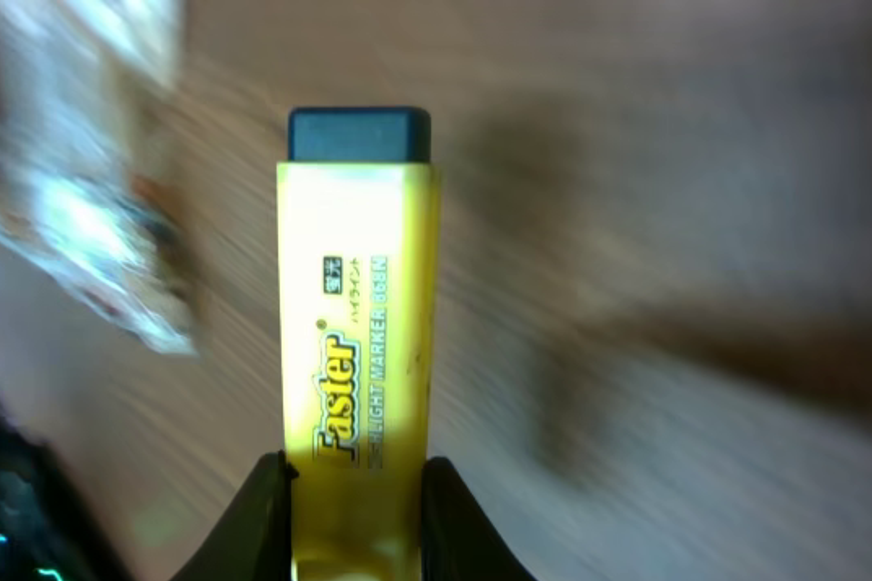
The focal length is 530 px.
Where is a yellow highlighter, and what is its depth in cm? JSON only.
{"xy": [360, 200], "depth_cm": 7.6}
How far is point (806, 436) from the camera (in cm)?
9.0
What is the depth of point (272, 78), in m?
0.16
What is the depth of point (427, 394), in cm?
8.5
